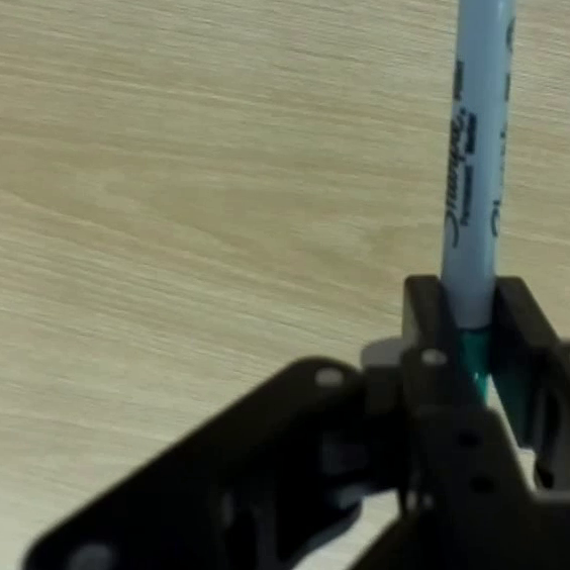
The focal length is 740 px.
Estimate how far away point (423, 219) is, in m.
0.392
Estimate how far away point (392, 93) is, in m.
0.371
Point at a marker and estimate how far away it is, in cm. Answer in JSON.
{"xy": [468, 276], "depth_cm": 15.6}
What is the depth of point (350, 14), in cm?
36.0
